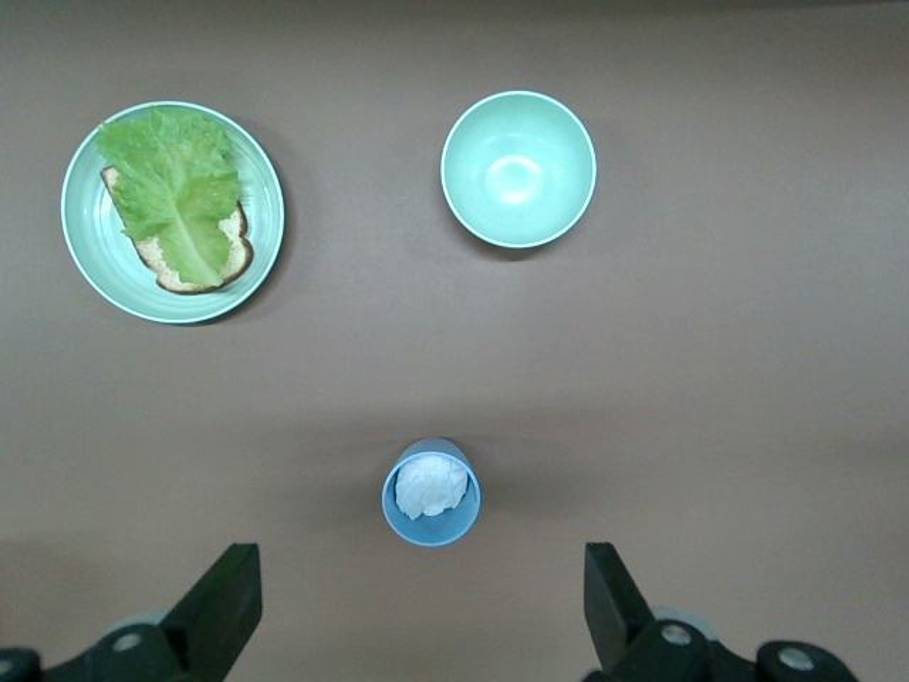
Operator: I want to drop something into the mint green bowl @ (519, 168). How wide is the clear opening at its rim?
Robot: 0.125 m
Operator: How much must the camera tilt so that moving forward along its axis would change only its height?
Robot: 4°
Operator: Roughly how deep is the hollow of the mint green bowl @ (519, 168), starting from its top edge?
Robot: 0.039 m
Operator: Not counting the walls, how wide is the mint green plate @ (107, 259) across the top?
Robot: 0.190 m
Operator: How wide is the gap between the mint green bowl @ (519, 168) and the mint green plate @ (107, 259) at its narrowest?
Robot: 0.146 m
